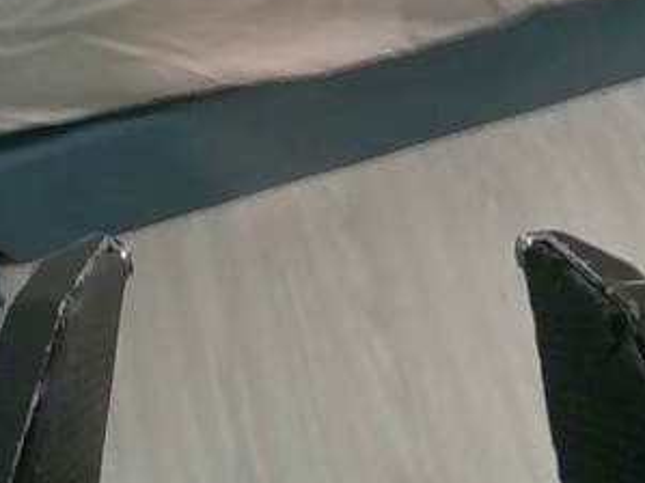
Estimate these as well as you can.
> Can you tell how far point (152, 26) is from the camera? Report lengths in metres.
0.589 metres
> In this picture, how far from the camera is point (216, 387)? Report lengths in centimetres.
80.0 centimetres
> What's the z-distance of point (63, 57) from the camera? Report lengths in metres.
0.589 metres
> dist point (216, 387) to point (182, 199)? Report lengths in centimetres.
17.4 centimetres
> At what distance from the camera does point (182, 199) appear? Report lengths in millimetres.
812 millimetres
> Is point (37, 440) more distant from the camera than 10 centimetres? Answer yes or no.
No
